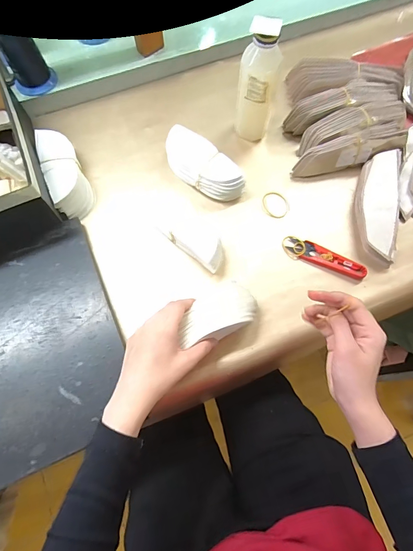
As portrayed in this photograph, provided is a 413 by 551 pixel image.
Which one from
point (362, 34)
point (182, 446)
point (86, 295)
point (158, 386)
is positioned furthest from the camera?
point (362, 34)

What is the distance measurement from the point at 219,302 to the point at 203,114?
0.351 m

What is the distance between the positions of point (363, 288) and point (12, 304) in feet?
1.594

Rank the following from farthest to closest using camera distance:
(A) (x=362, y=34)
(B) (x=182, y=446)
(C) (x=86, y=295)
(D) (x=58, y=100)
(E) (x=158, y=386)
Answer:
(A) (x=362, y=34), (D) (x=58, y=100), (B) (x=182, y=446), (C) (x=86, y=295), (E) (x=158, y=386)

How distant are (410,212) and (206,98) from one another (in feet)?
1.275

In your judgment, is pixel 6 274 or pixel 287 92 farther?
pixel 287 92

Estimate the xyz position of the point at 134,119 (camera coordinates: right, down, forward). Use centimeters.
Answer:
(-12.5, -27.2, 57.1)

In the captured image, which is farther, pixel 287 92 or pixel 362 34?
pixel 362 34

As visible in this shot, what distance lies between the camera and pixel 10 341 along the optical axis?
420mm

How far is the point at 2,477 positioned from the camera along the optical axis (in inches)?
14.40

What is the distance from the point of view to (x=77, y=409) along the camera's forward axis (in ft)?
1.290

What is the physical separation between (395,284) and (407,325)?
0.207 m

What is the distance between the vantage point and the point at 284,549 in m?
0.387

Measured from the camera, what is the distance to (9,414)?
0.392 m

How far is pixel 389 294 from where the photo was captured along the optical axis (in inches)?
18.30

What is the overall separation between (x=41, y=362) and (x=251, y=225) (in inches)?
13.61

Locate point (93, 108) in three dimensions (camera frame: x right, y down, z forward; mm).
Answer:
(-202, -297, 580)

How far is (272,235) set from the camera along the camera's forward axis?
0.493 m

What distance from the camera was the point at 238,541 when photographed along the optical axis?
0.408 metres

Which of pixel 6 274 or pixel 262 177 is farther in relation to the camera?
pixel 262 177

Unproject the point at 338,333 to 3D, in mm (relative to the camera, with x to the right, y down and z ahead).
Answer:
(151, 66, 374)

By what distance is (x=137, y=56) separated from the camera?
0.586 meters

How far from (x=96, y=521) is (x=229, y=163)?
456mm
